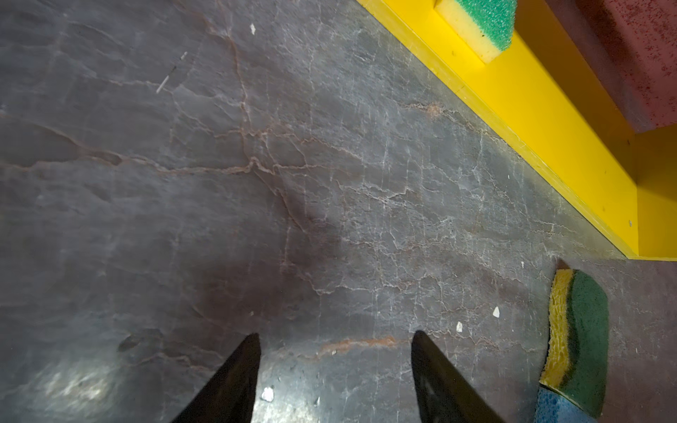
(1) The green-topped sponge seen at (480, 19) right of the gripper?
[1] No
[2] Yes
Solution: [2]
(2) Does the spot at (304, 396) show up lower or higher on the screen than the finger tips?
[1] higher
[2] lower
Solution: [2]
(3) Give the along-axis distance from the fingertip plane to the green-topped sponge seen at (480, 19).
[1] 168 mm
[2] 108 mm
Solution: [1]
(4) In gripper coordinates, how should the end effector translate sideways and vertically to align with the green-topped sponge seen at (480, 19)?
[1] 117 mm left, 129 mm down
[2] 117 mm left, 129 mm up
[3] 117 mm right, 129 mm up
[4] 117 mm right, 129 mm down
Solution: [3]
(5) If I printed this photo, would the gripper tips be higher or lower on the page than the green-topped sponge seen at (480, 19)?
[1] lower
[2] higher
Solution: [1]
